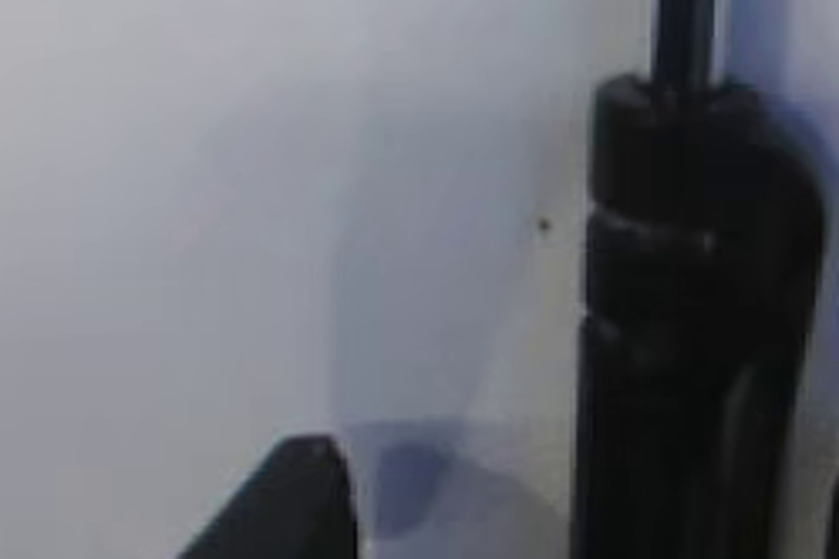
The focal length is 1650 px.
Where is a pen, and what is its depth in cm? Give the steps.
Position in the image: (665, 503)
Opposite edges: (575, 460), (784, 471)
Size in pixels = √((784 - 575)² + (471 - 460)²) = 209 px
Physical size ≈ 1.5 cm
Depth = focal length · physical size / size in pixels = 1650 · 1.5 / 209 = 11.8 cm
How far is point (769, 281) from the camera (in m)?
0.110
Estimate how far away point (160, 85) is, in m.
0.122
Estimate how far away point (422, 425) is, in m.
0.126
